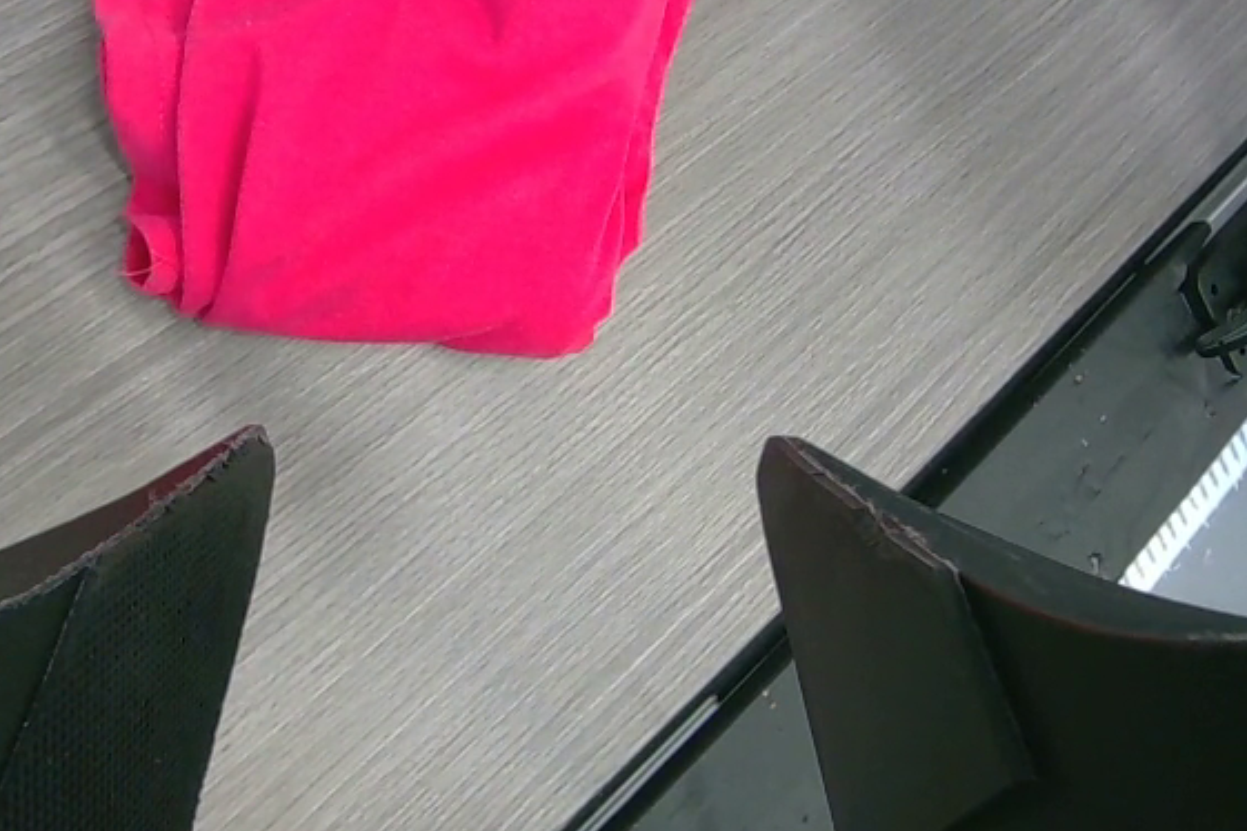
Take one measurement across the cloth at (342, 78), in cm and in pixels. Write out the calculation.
Physical span ≈ 18.1 cm
Endpoints: (103, 78), (663, 78)
Apparent span = 663 − 103 = 560 px
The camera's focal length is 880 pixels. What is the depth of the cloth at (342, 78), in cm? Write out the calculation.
Distance from the camera = focal length × physical span / apparent span = 880 × 18.1 / 560 = 28.4 cm
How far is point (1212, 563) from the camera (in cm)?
47.0
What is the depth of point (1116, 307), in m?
0.45
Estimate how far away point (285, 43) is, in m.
0.25
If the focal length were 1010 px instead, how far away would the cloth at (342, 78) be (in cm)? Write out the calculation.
Distance from the camera = focal length × physical span / apparent span = 1010 × 18.1 / 560 = 32.6 cm
